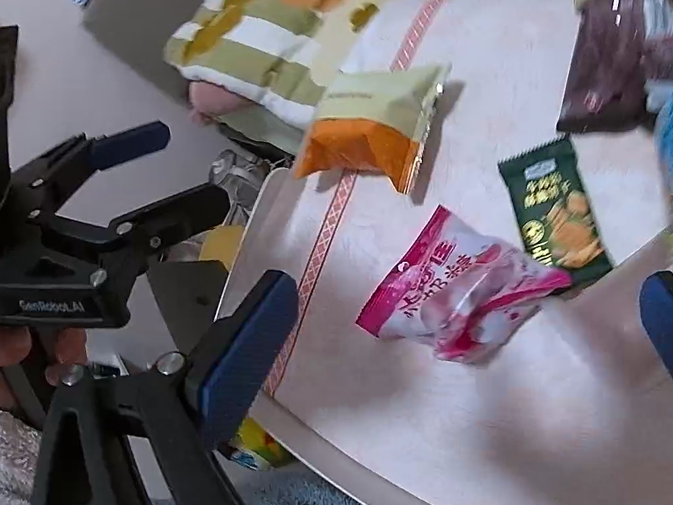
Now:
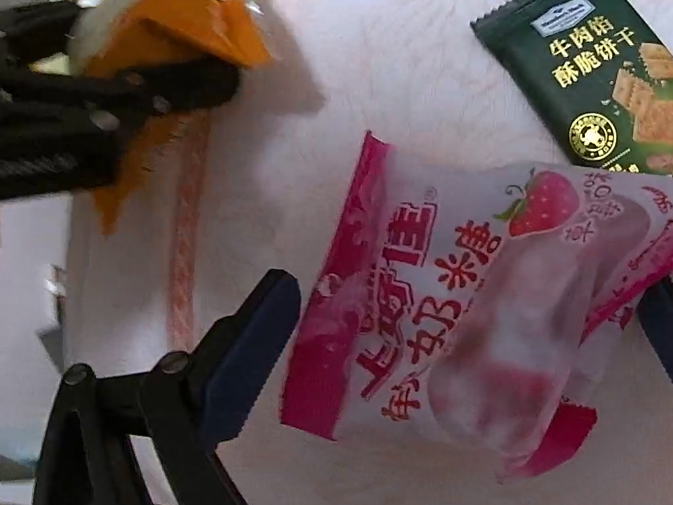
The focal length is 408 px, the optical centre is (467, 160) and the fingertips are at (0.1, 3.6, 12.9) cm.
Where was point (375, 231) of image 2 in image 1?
[430, 248]
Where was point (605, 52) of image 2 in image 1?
[552, 192]
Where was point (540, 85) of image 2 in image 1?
[518, 202]
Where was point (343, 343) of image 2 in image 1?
[400, 293]
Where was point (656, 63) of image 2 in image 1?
[574, 203]
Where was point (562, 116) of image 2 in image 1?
[522, 219]
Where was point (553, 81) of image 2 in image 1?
[523, 202]
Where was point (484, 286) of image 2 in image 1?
[457, 279]
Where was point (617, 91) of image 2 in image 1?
[550, 214]
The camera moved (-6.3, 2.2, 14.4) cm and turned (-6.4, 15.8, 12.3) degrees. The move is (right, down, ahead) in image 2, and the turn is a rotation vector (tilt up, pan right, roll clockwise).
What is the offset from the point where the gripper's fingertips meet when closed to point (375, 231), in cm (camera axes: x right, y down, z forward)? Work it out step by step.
In image 1: (430, 248)
Lens distortion: small
Corrected for the turn = (430, 248) rotated by (6.4, -15.8, -12.3) degrees = (329, 224)
Shift in x = 329 - 375 = -46 px
Pixels from centre = 329 - 467 = -138 px
Depth = (focal length × move right - pixels from centre × move ahead) / shift = (408 × (-6.3) - (-138) × 14.4) / (-46) = (-2570.4 - (-1987.2)) / (-46) = -583.2 / (-46) = 12.7 cm
Right of the camera = (x - centre x) × depth / focal length = (375 - 467) × 12.7 / 408 = -2.9 cm
Down from the camera = (y - centre y) × depth / focal length = (231 - 160) × 12.7 / 408 = 2.2 cm
Offset = (right, down, depth) - fingertips = (-2.9, 2.2, 12.7) - (0.1, 3.6, 12.9) = (-3.0, -1.4, -0.2) cm
Between the fingers? maybe
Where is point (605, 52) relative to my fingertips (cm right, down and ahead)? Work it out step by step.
In image 1: (552, 192)
Lens distortion: small
Corrected for the turn = (552, 192) rotated by (6.4, -15.8, -12.3) degrees = (439, 140)
Shift in x = 439 - 605 = -166 px
Pixels from centre = 439 - 467 = -28 px
Depth = (focal length × move right - pixels from centre × move ahead) / shift = (408 × (-6.3) - (-28) × 14.4) / (-166) = (-2570.4 - (-403.2)) / (-166) = -2167.2 / (-166) = 13.1 cm
Right of the camera ≈ 4.8 cm
Down from the camera ≈ -3.7 cm
Offset = (right, down, depth) - fingertips = (4.8, -3.7, 13.1) - (0.1, 3.6, 12.9) = (4.7, -7.3, 0.2) cm
Between the fingers? no
